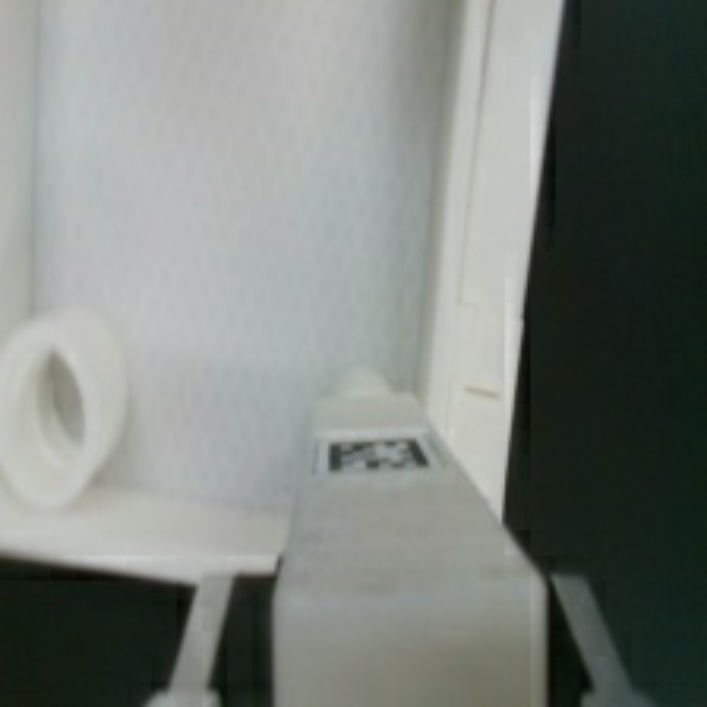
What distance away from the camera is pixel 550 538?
195 millimetres

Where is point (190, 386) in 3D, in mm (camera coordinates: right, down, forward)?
(-61, 8, 183)

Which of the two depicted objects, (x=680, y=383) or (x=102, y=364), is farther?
(x=680, y=383)

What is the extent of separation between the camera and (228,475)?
18.7 centimetres

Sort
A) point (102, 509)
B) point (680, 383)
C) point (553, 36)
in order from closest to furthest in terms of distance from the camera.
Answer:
point (553, 36), point (102, 509), point (680, 383)

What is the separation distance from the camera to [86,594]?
0.627ft

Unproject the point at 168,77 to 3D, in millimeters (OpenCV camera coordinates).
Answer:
(-65, -52, 172)

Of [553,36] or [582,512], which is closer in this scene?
[553,36]

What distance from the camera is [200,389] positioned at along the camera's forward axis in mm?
183

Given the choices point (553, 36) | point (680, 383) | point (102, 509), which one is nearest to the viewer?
point (553, 36)

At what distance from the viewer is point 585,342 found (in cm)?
18.8

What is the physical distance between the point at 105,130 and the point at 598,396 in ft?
0.613

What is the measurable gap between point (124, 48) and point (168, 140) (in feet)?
0.071

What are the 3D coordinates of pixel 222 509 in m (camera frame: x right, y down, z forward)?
(-0.050, 0.034, 0.184)

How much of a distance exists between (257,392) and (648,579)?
6.26 inches

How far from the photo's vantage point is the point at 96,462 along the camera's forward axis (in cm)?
16.2

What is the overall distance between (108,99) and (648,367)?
8.01 inches

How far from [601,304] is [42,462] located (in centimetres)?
19.9

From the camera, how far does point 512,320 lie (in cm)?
15.8

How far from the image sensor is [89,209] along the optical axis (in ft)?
0.573

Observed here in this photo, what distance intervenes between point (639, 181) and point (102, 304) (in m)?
0.195

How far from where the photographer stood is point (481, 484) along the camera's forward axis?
0.533 feet
